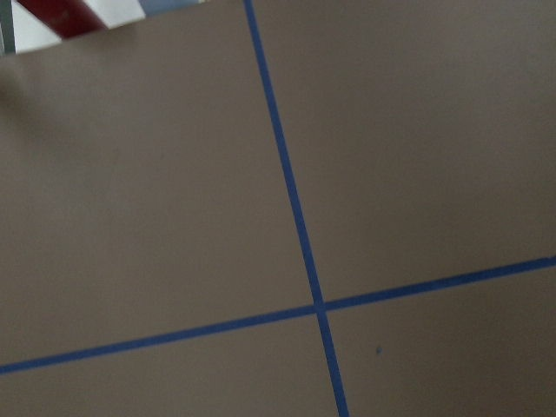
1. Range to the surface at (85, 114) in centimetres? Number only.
49.3
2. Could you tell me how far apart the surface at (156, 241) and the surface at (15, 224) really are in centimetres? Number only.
18.1
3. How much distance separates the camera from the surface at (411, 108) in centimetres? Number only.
44.4
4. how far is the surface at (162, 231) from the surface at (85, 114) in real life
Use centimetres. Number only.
18.0
